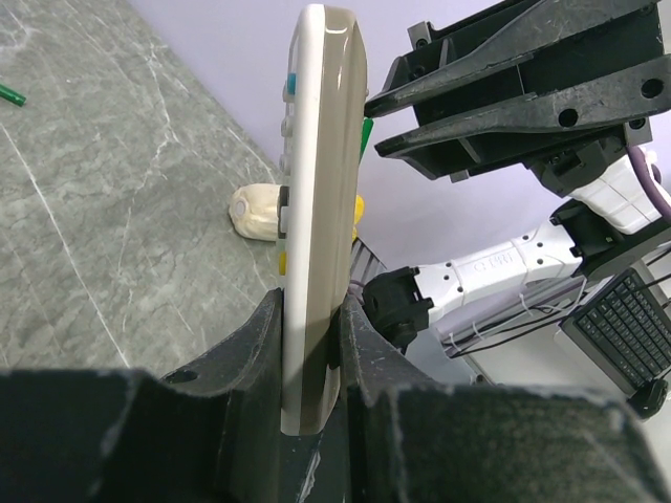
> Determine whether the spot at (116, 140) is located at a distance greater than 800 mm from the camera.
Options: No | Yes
No
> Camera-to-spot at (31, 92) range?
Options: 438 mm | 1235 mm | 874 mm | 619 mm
438 mm
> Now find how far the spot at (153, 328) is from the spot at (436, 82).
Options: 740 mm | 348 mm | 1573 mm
348 mm
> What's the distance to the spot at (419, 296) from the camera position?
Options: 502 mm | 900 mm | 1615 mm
502 mm
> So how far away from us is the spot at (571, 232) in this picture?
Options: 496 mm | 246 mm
496 mm
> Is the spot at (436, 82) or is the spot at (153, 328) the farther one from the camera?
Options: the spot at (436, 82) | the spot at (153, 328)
the spot at (153, 328)
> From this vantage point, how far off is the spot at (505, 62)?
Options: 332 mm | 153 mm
153 mm
